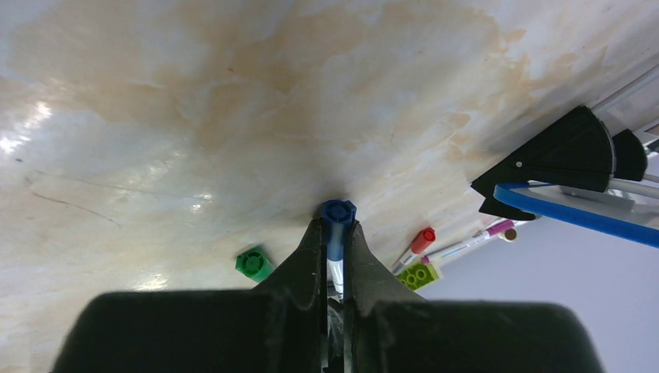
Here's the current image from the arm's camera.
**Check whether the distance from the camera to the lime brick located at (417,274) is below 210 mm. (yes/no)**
no

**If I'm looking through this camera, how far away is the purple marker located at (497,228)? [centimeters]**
44.7 cm

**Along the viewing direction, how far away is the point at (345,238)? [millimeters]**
116 mm

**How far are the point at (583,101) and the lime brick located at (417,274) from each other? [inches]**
13.6 in

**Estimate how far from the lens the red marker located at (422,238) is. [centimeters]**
27.4 cm

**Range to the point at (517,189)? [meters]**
0.155 m

